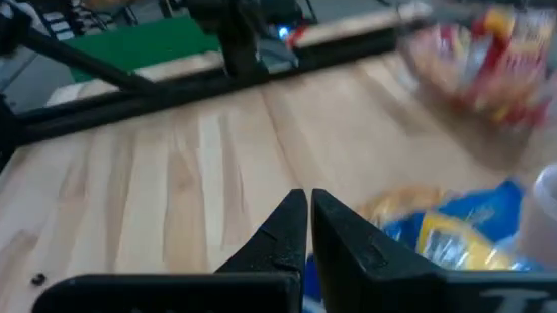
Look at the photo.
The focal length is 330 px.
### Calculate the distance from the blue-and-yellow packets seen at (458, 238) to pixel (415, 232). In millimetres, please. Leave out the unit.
19

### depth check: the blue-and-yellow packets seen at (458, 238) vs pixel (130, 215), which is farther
pixel (130, 215)

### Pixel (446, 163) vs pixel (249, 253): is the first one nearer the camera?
no

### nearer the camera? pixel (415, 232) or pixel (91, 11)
pixel (415, 232)

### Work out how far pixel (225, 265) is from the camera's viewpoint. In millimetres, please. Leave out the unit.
63

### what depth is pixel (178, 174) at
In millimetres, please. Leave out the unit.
389

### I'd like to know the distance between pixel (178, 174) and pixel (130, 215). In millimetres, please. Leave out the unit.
69

